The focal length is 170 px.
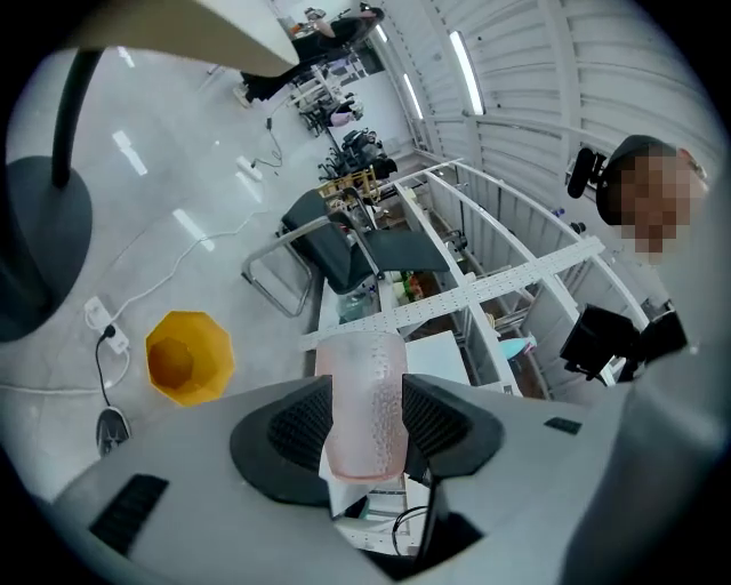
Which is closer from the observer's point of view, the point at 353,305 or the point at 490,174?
the point at 353,305

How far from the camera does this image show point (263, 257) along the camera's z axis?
0.96m

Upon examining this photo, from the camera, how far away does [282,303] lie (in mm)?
1018

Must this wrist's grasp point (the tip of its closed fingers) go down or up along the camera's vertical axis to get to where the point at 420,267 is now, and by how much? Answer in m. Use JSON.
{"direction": "up", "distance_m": 0.166}

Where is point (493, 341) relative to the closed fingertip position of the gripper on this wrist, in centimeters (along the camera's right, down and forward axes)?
(52.6, 15.7, 50.4)

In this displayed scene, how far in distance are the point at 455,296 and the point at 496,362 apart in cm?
36.5

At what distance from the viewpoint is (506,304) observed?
3.806ft

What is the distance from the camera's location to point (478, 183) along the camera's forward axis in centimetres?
158.0

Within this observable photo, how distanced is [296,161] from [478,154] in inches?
129.10

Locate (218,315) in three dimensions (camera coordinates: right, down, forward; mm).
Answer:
(-638, 107, 606)

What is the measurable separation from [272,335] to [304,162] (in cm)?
242.4

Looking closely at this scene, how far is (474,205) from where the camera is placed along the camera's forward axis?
45.49 inches

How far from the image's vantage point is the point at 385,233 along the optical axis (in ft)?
3.61

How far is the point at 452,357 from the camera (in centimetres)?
69.0

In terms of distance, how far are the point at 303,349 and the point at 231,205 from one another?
3.231 ft

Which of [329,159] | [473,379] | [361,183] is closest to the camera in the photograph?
[473,379]

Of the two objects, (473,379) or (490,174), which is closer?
(473,379)

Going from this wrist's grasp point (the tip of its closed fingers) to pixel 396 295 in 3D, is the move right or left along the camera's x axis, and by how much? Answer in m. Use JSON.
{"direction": "right", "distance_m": 0.224}

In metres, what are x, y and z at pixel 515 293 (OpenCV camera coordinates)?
(1.050, 0.013, 0.995)

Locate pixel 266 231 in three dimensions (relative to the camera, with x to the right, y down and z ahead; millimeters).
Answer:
(-681, -408, 1045)

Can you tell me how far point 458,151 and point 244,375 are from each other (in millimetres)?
5225

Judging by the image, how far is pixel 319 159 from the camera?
9.062 feet

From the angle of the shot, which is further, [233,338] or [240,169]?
[240,169]

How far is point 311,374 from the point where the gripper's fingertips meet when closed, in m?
1.12

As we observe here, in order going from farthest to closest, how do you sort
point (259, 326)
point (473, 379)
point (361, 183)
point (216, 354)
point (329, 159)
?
point (329, 159)
point (361, 183)
point (473, 379)
point (259, 326)
point (216, 354)

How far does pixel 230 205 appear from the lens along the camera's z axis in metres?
0.78

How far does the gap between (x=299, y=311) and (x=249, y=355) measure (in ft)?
1.54
